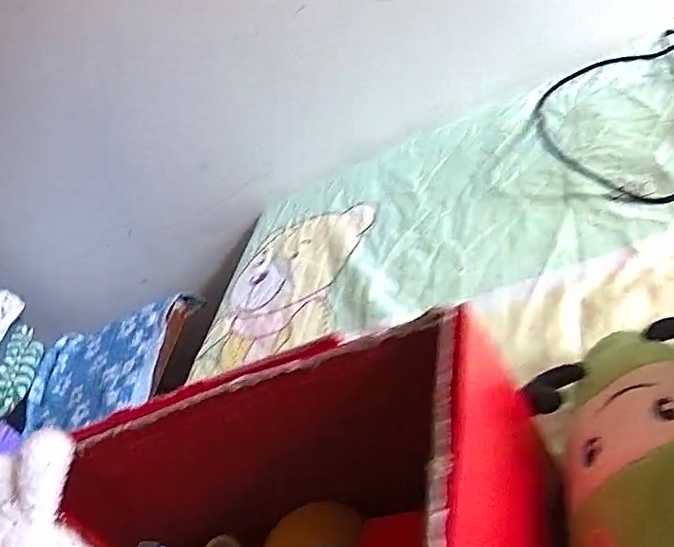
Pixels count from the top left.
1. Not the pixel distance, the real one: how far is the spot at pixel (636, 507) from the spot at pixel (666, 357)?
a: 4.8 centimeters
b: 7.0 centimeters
b
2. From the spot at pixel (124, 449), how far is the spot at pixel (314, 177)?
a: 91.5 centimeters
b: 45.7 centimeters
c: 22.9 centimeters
b
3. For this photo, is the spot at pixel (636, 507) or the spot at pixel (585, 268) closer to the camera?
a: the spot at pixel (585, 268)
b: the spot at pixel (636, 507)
b
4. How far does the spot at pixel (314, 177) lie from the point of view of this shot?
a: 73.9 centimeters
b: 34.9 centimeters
a
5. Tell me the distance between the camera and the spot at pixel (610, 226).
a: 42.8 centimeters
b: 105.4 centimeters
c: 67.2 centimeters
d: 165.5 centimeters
a
